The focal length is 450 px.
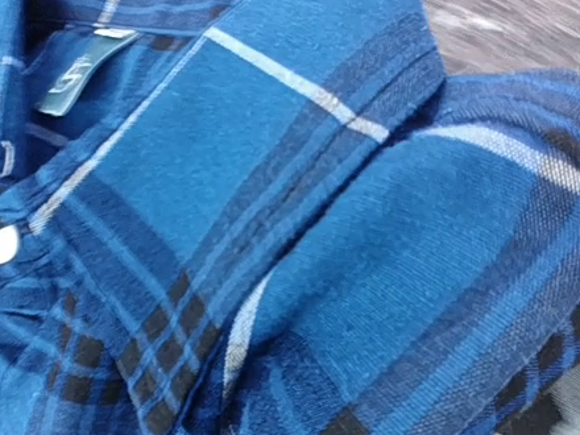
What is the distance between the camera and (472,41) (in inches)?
11.82

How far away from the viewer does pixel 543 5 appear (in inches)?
11.71

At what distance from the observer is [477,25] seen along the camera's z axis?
0.304 m

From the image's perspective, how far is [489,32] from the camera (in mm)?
299

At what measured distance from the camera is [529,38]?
0.291m
